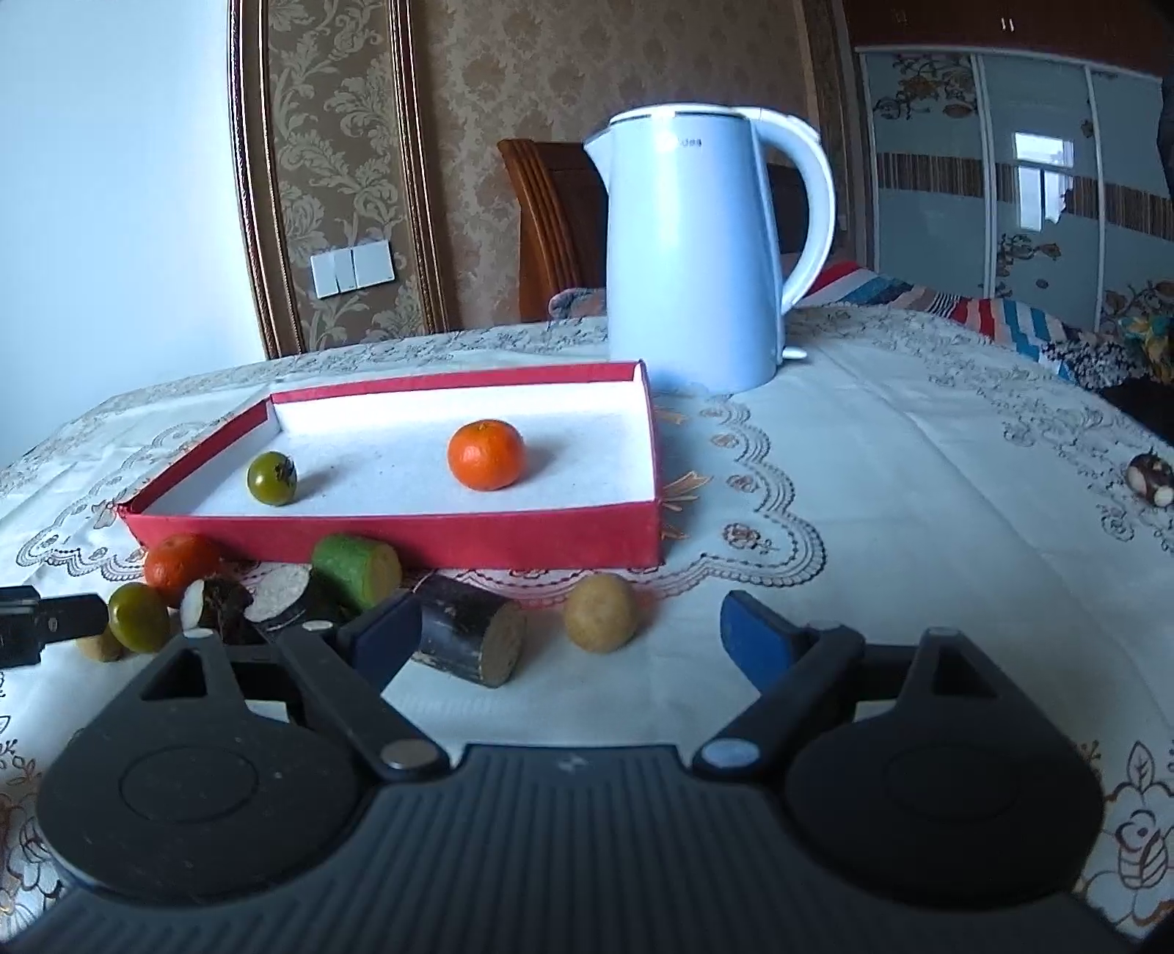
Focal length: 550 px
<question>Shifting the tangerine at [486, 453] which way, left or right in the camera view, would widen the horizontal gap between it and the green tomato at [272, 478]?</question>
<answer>right</answer>
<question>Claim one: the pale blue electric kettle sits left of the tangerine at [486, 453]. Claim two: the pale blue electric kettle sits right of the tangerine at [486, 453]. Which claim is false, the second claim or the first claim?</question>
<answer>the first claim</answer>
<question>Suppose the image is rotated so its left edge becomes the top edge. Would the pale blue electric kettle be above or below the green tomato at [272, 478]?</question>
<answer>below</answer>
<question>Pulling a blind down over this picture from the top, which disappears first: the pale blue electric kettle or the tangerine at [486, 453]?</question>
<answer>the pale blue electric kettle</answer>
